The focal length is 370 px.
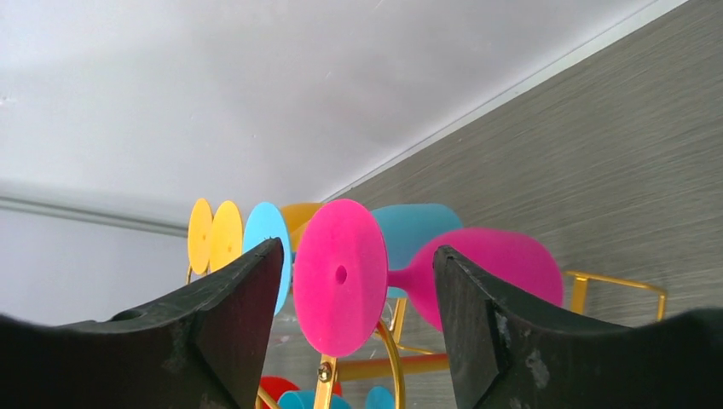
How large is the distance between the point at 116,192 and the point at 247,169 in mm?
310

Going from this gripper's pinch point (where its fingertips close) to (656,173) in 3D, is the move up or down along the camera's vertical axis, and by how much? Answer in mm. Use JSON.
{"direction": "up", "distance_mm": 50}

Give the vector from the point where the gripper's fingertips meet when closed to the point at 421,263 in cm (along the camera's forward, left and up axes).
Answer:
(6.3, -3.7, -1.7)

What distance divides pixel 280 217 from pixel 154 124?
1.562 feet

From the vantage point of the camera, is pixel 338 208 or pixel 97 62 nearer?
pixel 338 208

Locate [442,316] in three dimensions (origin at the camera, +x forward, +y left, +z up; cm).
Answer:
(12.7, -2.7, -3.8)

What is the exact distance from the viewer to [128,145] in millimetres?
635

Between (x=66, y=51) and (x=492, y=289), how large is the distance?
574mm

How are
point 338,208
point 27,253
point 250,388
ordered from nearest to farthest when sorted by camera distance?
point 250,388, point 338,208, point 27,253

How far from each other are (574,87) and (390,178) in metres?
0.33

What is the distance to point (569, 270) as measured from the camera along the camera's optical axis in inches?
16.41

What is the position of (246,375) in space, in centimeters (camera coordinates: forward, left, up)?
(10.4, 3.3, -4.8)

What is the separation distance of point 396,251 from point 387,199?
0.41 m

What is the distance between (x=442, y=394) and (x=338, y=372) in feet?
1.28

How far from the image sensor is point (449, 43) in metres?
0.47

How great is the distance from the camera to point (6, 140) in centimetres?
60.1

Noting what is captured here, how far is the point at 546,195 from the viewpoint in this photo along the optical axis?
17.97 inches

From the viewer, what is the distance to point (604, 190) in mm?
406

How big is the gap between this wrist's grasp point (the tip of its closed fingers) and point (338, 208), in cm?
4.4

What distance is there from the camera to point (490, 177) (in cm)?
52.4

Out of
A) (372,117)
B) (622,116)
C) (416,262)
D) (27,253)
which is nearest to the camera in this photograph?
(416,262)

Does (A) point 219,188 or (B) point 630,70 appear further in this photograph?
(A) point 219,188

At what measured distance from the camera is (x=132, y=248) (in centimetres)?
89.5

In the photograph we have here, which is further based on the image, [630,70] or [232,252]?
[630,70]

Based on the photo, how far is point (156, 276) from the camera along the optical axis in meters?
0.91

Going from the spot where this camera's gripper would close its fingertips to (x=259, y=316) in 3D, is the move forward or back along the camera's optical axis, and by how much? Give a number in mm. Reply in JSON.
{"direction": "back", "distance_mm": 34}

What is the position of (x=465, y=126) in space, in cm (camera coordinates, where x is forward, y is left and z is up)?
(58.1, -16.1, 12.5)
